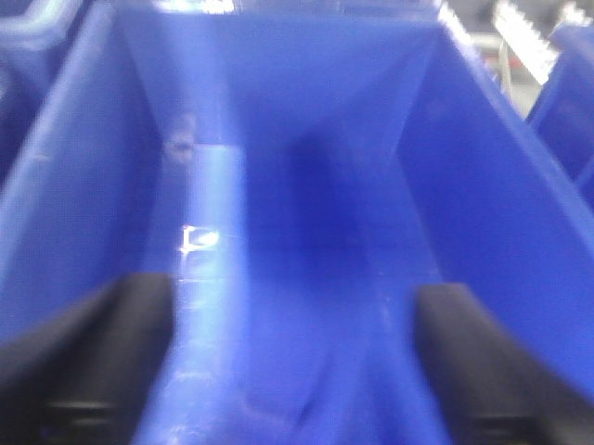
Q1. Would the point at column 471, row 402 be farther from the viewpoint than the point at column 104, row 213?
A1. no

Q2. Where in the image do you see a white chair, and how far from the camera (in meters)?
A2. not visible

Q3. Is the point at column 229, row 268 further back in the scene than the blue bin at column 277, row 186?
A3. no

